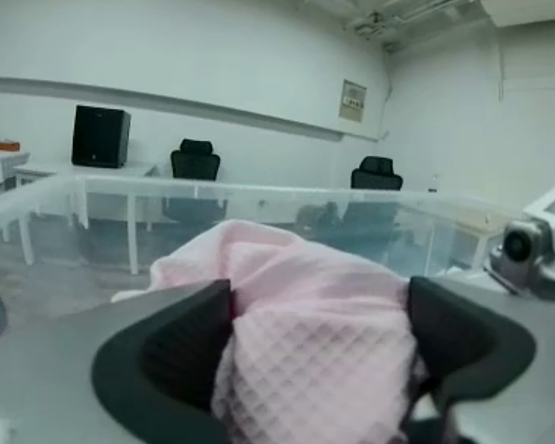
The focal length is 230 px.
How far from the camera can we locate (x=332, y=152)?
3.06m

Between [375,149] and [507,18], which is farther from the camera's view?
[375,149]

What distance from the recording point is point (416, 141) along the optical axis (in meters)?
2.58

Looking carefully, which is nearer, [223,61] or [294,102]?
[223,61]

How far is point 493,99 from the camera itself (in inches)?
61.28

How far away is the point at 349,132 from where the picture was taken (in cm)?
295.9

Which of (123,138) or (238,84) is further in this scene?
(238,84)

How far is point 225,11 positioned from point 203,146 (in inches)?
60.91

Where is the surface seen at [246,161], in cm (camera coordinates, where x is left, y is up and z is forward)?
(38.6, 71.3, 269.1)

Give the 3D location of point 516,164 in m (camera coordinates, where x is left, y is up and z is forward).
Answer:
(-2.409, 0.452, 1.507)

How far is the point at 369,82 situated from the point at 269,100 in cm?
163.1

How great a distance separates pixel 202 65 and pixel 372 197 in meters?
2.56

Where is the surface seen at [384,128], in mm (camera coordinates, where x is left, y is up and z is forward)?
(-1646, 1428, 3058)

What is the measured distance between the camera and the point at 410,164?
8.902 ft

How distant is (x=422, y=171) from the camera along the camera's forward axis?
100.75 inches

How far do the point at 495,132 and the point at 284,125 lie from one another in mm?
2519

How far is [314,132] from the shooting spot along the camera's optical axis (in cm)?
284.9

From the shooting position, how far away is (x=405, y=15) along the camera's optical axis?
5.828 feet

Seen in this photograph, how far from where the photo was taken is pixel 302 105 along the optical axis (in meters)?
2.58

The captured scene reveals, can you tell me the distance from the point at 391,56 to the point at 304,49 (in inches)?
63.85

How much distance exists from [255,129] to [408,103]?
2.21m
